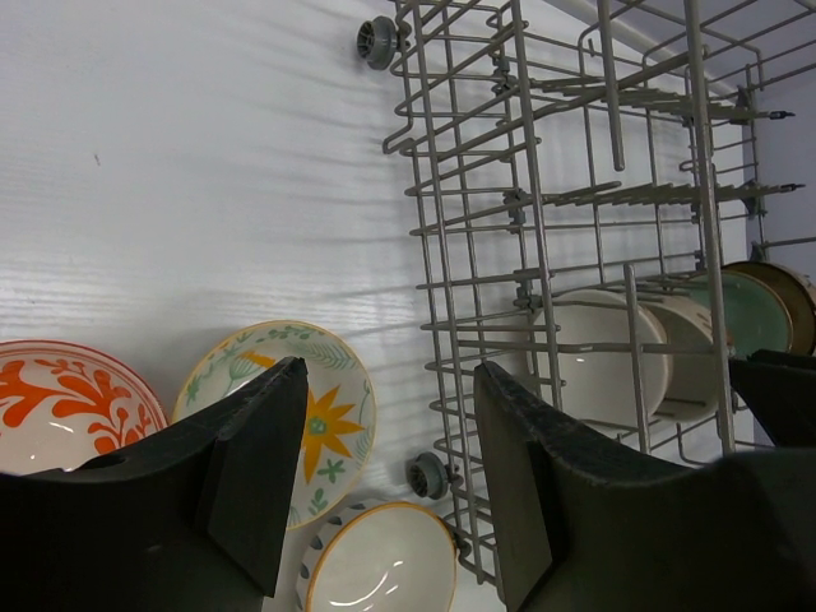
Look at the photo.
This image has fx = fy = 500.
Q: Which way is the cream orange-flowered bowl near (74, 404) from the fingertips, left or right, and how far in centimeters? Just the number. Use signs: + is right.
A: -17
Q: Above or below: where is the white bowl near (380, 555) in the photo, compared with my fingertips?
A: below
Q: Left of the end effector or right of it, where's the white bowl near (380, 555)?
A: left
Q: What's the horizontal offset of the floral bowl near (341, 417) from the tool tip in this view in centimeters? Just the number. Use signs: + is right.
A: -4
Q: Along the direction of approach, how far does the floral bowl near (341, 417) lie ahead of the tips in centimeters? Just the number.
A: 7
